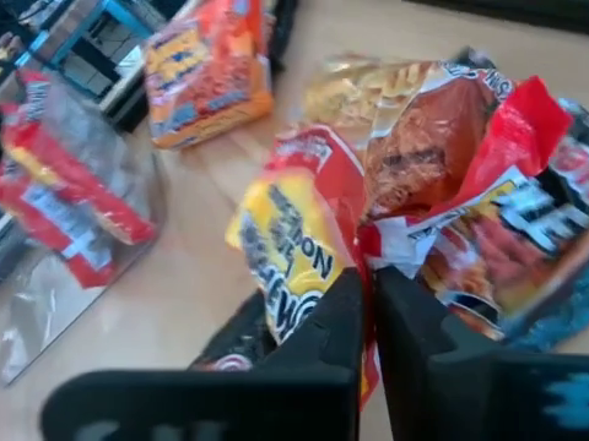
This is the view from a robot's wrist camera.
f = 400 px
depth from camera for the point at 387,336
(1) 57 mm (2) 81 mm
2
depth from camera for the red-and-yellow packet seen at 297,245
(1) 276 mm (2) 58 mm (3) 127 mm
3
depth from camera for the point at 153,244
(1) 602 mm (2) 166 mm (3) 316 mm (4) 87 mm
3
